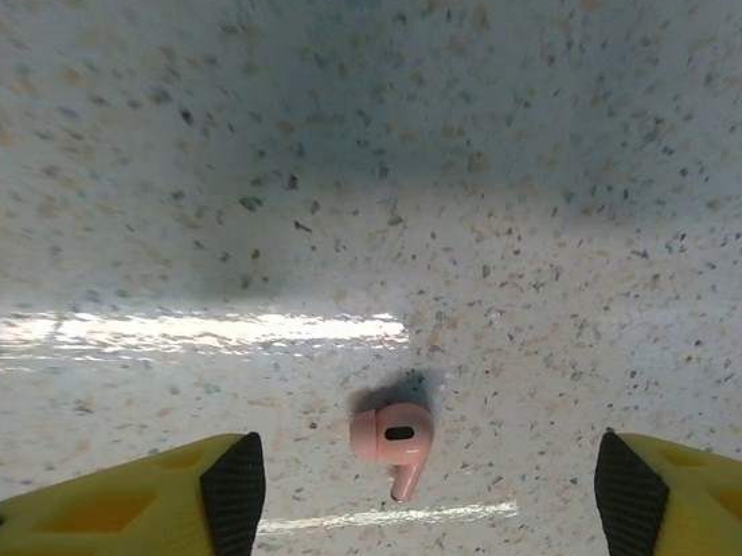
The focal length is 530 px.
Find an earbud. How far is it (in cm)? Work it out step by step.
Location: (394, 434)
Edge pixels: (350, 430), (425, 460)
Size in the image = sqrt((425 - 350)^2 + (460 - 430)^2) = 81 px
Actual size: about 2.0 cm
Depth = focal length * actual size / size in the image = 530 * 2.0 / 81 = 13.1 cm
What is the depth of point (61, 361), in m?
0.118
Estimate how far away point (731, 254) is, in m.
0.142
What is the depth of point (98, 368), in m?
0.120
